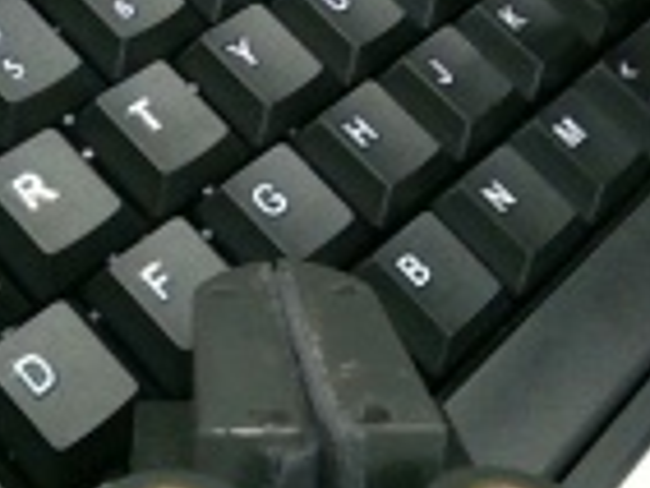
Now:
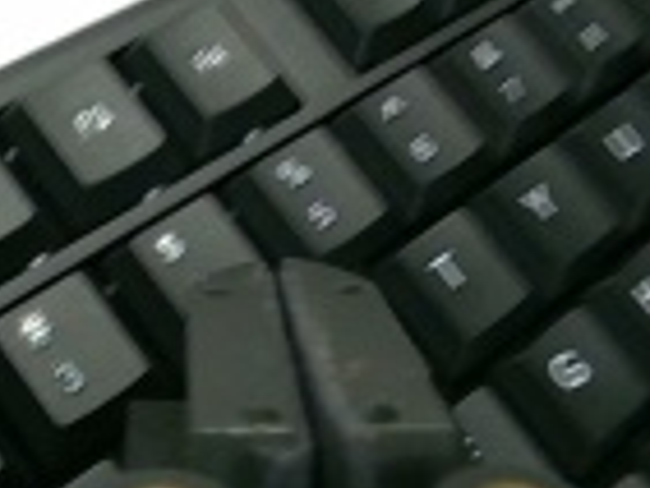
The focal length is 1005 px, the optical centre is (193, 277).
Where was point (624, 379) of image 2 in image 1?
[333, 206]
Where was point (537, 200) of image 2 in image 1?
[245, 49]
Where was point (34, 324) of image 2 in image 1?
out of view
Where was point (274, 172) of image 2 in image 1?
out of view
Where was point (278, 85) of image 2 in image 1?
out of view
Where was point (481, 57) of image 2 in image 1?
out of view
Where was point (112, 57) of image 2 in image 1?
out of view
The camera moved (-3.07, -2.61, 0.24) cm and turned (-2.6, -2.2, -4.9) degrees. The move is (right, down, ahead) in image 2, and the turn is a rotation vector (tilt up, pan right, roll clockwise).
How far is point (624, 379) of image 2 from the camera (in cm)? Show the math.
Same point in image 1: (333, 206)
Lens distortion: small
Without the rotation = (333, 206) rotated by (2.6, 2.2, 4.9) degrees = (381, 173)
Parallax in x = 381 - 624 = -243 px
Pixels from centre = 381 - 193 = 188 px
Depth = (focal length * move right - pixels from centre * move ahead) / parallax = (1005 * (-3.07) - 188 * 0.24) / (-243) = (-3085.35 - 45.12) / (-243) = -3130.47 / (-243) = 12.9 cm
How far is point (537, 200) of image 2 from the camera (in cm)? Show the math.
Same point in image 1: (245, 49)
Lens distortion: small
Without the rotation = (245, 49) rotated by (2.6, 2.2, 4.9) degrees = (306, 7)
Parallax in x = 306 - 537 = -231 px
Pixels from centre = 306 - 193 = 113 px
Depth = (focal length * move right - pixels from centre * move ahead) / parallax = (1005 * (-3.07) - 113 * 0.24) / (-231) = (-3085.35 - 27.12) / (-231) = -3112.47 / (-231) = 13.5 cm
